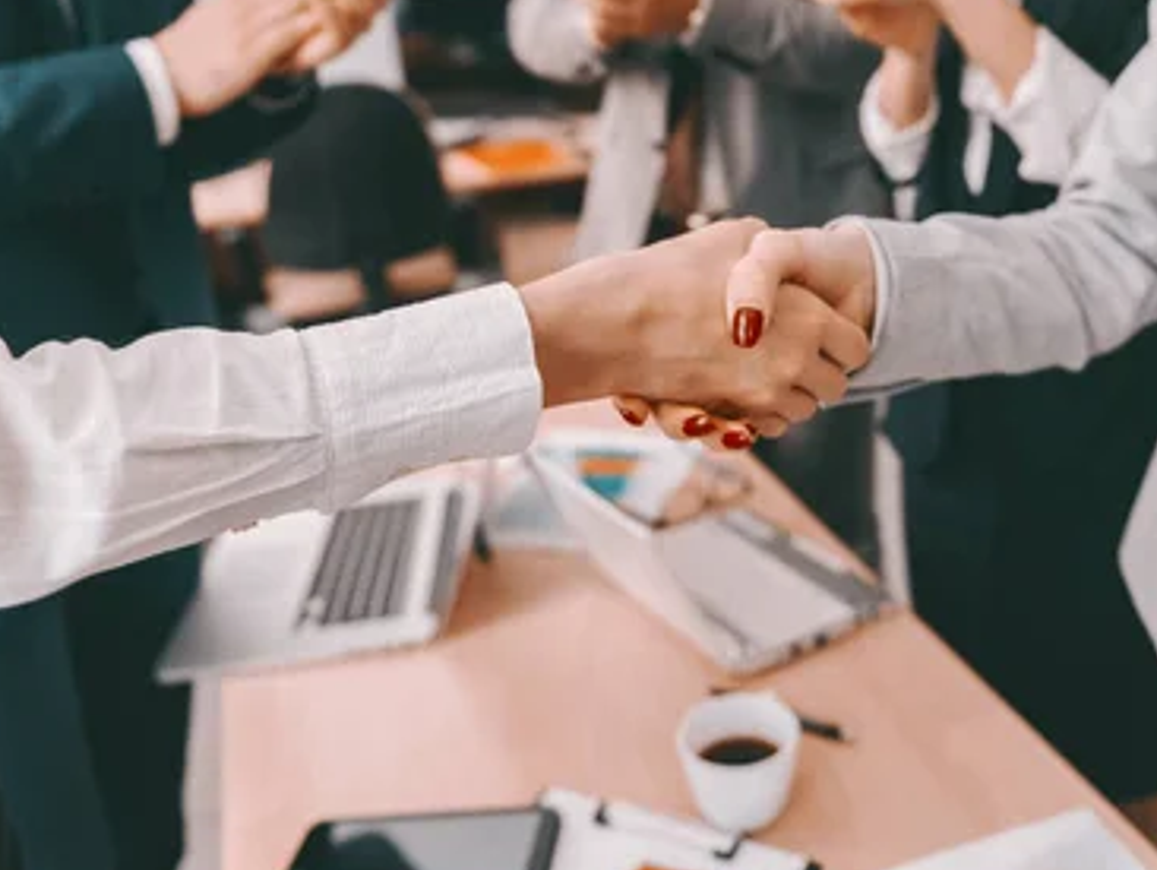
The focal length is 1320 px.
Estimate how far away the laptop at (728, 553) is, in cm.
139.4
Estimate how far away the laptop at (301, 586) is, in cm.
147.4
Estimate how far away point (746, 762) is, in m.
1.07
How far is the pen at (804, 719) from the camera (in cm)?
119.0
